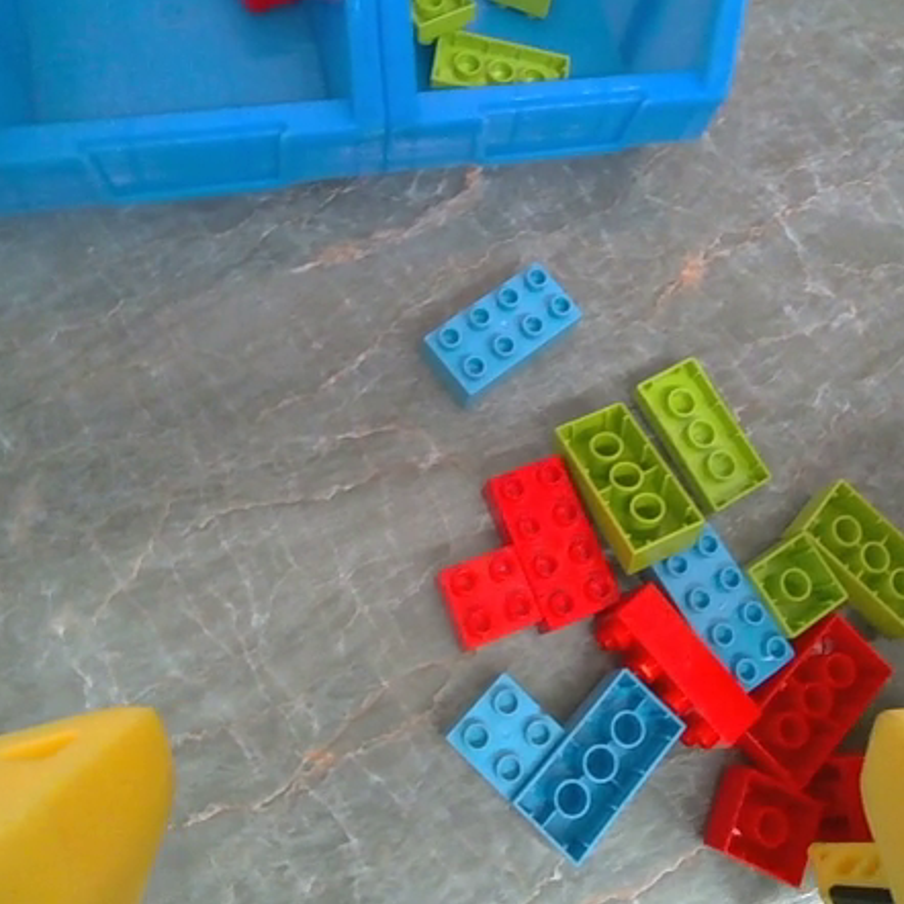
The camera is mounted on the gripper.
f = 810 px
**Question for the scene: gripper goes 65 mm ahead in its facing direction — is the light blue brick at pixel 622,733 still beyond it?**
yes

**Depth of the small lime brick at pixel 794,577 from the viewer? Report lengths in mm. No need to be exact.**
330 mm, roughly.

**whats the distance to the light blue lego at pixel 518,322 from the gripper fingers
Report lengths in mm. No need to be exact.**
approx 263 mm

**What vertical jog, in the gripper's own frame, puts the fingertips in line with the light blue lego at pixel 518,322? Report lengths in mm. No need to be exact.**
For the arm to point straight at the light blue lego at pixel 518,322, its up/down shift in the gripper frame is 29 mm down.

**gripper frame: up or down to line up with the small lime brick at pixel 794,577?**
To aim directly at the small lime brick at pixel 794,577, the end effector must shift, in its own frame, down.

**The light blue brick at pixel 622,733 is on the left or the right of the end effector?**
Right.

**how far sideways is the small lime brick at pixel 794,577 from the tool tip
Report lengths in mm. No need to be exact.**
For the small lime brick at pixel 794,577: 115 mm to the right.

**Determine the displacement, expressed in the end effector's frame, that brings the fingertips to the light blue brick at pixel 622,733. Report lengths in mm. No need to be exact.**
In the end effector's own frame, reaching the light blue brick at pixel 622,733 takes a move of 41 mm to the right, 157 mm down and 157 mm forward.

